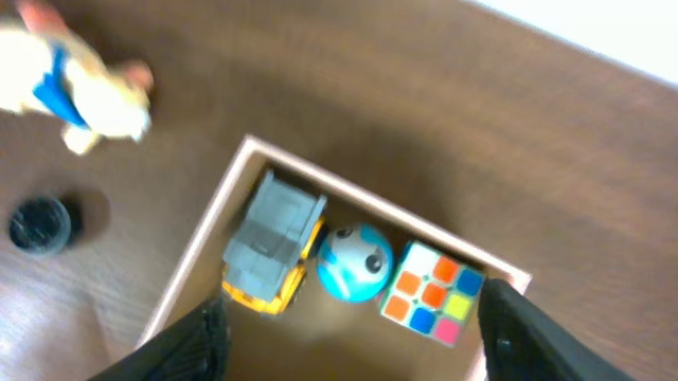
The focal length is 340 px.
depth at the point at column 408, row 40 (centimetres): 32.3
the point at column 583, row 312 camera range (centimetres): 29.4
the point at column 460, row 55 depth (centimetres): 32.0
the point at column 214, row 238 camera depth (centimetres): 22.6
